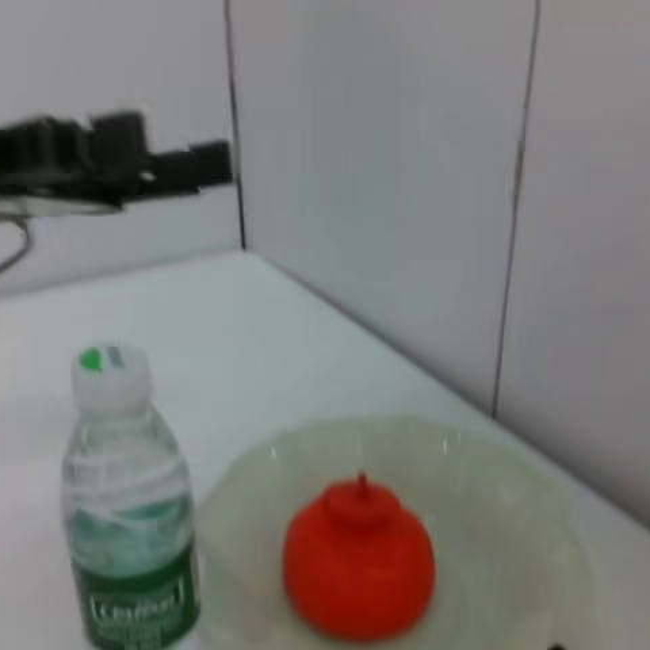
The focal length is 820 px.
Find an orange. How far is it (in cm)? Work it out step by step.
Location: (359, 561)
Endpoints: (301, 509), (415, 623)
Apparent size = √((415 - 301)² + (623 - 509)²) = 161 px
Physical size ≈ 8.8 cm
Distance from the camera = focal length · physical size / apparent size = 820 · 8.8 / 161 = 44.8 cm
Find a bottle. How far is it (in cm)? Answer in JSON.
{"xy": [132, 530], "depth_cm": 37.6}
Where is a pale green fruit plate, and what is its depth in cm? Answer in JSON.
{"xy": [524, 532], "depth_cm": 49.0}
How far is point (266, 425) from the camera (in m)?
0.64
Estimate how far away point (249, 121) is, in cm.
85.6
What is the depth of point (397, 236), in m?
0.72
